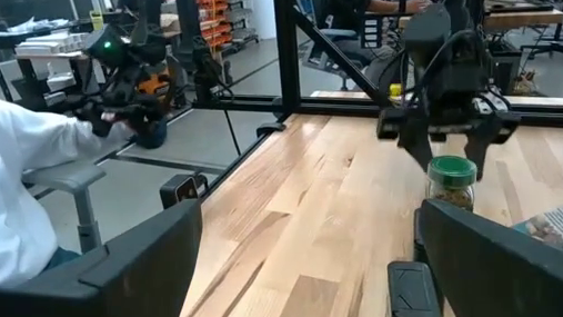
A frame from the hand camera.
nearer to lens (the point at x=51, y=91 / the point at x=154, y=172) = the point at x=154, y=172
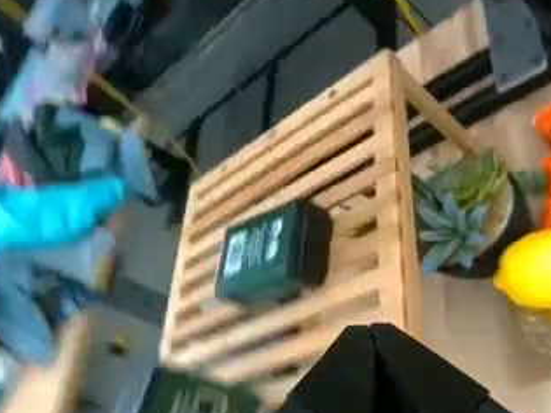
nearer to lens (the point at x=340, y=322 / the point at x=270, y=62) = the point at x=340, y=322
